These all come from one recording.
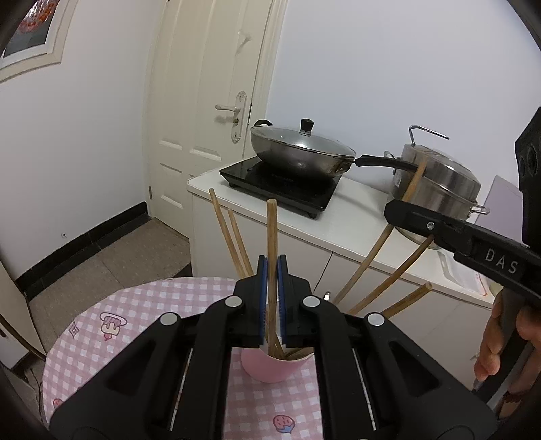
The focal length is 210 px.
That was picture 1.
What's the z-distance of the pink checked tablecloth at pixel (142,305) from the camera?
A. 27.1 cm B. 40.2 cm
A. 27.1 cm
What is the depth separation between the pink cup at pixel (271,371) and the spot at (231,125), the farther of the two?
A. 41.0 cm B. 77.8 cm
B. 77.8 cm
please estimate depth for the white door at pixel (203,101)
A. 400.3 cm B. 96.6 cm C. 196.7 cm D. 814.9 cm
B. 96.6 cm
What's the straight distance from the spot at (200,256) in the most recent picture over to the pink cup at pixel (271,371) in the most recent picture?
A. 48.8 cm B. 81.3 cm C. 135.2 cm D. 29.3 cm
A. 48.8 cm
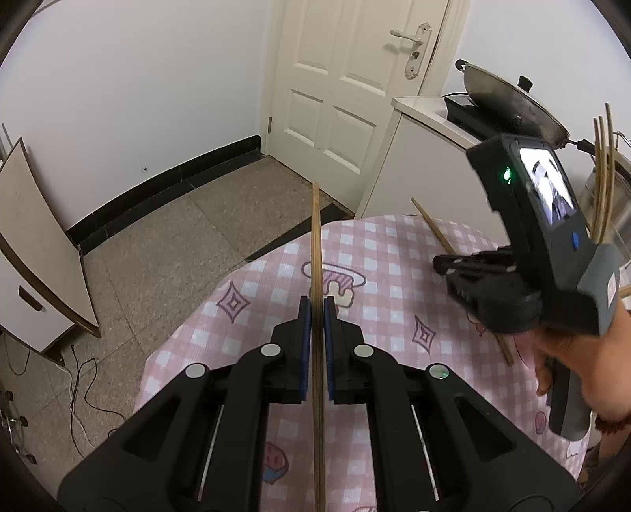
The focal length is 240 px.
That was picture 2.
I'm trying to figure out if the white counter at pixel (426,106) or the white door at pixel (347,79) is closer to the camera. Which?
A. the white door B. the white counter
B. the white counter
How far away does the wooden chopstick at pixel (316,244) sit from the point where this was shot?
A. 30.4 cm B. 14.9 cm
B. 14.9 cm
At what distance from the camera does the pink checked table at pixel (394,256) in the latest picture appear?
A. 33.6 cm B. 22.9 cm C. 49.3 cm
B. 22.9 cm
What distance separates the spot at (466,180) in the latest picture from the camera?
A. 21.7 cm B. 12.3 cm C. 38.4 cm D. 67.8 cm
C. 38.4 cm
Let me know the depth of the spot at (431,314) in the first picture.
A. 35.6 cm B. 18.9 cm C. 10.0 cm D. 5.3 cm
A. 35.6 cm
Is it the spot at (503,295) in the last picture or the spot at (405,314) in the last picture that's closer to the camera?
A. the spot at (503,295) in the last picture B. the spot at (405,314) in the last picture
A. the spot at (503,295) in the last picture
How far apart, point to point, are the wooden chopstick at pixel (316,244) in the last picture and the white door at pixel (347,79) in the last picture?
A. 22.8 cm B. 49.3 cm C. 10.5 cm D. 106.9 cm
D. 106.9 cm
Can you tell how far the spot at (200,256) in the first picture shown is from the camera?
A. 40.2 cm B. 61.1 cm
B. 61.1 cm
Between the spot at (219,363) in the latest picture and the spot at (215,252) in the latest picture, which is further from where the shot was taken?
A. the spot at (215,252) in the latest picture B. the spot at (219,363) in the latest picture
A. the spot at (215,252) in the latest picture
